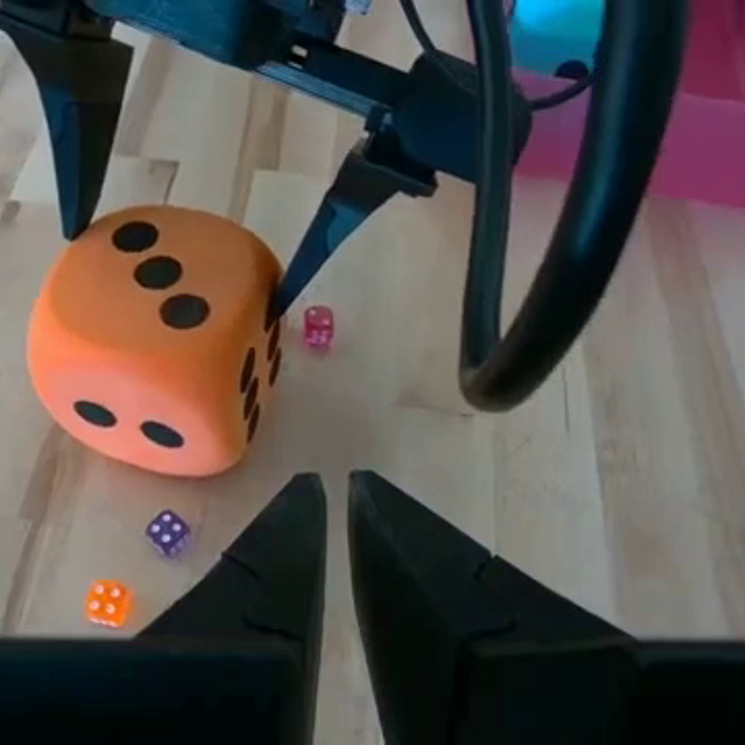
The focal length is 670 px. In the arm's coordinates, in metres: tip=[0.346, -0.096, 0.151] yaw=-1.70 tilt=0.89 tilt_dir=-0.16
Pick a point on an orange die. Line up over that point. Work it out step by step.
Orange die: pixel (154, 342)
Spot straight below the gripper: (290, 658)
Offset right in the image ≈ -0.049 m
Offset up in the image ≈ 0.088 m
Image right, in the arm's axes = (cos(yaw), sin(yaw)) = (cos(-1.70), sin(-1.70)) = (-0.129, -0.992)
Image up, in the arm's axes = (-sin(yaw), cos(yaw)) = (0.992, -0.129)
Move = offset right × image right + offset up × image up = -0.049 × (-0.129, -0.992) + 0.088 × (0.992, -0.129) = (0.094, 0.037) m
Target = tip + move = (0.346, -0.096) + (0.094, 0.037) = (0.440, -0.059) m
Length of the move = √(0.094² + 0.037²) = 0.101 m
Lined up before moving (within 0.02 m)? 0.101 ≥ 0.02, so no
